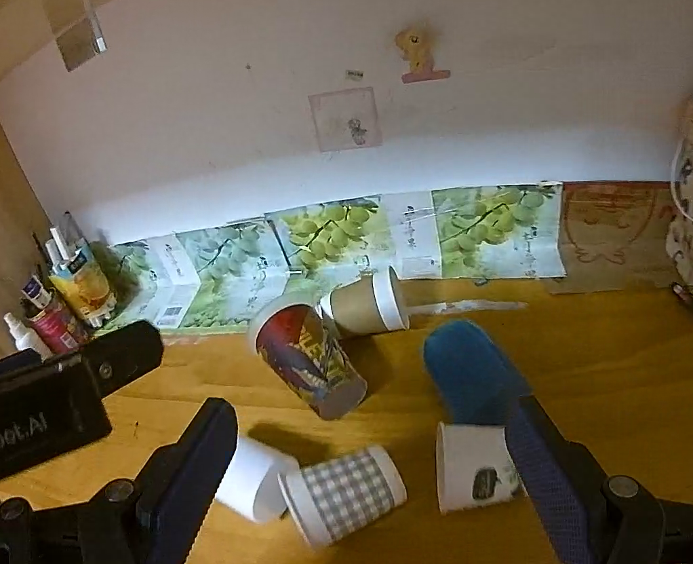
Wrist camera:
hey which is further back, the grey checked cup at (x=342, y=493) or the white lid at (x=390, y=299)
It would be the white lid.
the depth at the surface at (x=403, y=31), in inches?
That's 14.0 in.
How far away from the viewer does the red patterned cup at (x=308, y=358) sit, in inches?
The camera is 14.7 in from the red patterned cup at (x=308, y=358).
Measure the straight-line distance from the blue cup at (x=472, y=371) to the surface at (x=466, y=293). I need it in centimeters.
Approximately 16.5 cm.
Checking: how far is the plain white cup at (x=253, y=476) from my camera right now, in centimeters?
Somewhere near 29.9 cm.
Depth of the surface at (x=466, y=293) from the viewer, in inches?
About 18.7 in.
